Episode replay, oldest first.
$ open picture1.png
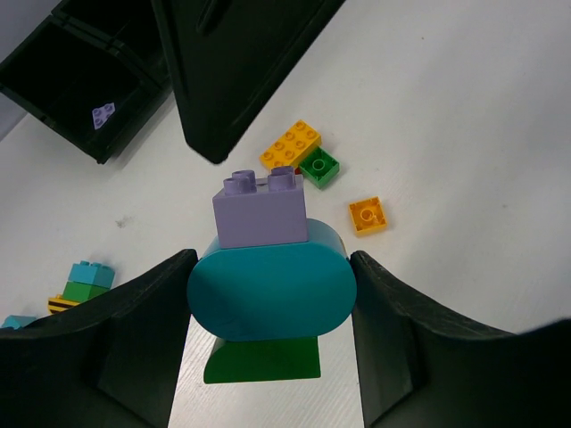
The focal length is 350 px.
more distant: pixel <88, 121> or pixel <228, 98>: pixel <88, 121>
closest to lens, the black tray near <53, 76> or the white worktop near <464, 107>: the white worktop
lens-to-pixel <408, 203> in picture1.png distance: 36 cm
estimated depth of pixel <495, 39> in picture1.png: 41 cm
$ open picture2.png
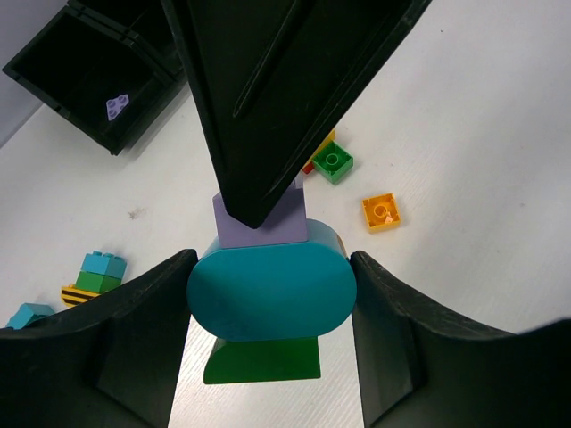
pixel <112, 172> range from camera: 45 cm
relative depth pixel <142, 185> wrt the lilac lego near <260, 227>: 31 cm
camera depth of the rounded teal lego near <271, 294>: 12 cm
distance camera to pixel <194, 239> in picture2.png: 39 cm
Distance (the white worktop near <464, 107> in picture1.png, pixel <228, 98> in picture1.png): 38 cm
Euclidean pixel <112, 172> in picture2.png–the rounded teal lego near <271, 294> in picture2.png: 40 cm
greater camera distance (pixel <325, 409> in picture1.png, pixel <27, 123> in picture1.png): pixel <27, 123> in picture1.png
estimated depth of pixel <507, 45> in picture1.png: 40 cm
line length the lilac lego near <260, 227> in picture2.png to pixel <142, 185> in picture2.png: 36 cm
